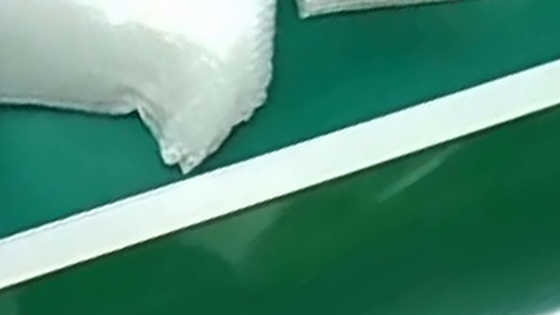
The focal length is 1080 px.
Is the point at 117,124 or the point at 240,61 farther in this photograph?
the point at 117,124

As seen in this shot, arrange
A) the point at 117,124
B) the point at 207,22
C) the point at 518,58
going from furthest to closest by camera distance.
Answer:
the point at 518,58, the point at 117,124, the point at 207,22

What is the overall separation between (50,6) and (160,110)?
0.11 metres

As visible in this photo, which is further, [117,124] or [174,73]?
[117,124]

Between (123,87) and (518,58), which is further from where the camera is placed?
(518,58)

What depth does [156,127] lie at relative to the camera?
33.32 inches

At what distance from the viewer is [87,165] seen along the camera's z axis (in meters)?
0.95

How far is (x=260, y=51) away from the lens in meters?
0.82

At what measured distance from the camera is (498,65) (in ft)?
3.46

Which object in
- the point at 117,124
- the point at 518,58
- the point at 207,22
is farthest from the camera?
the point at 518,58

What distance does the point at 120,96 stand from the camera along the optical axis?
2.761 ft

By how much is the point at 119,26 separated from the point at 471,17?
1.256ft

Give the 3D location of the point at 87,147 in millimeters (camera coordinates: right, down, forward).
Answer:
(-169, -9, 941)

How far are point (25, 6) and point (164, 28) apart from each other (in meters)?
0.11

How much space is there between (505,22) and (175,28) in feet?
1.29

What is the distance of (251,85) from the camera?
2.712 ft

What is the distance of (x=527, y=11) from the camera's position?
1.04 metres

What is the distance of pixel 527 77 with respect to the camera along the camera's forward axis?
1076 mm

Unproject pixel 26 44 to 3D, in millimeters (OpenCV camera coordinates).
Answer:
(-194, -87, 822)

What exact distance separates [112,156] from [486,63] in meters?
0.37

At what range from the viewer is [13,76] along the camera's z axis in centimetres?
84.0

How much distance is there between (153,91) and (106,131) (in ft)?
0.42

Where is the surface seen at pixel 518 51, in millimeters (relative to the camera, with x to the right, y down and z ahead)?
(225, -100, 1053)
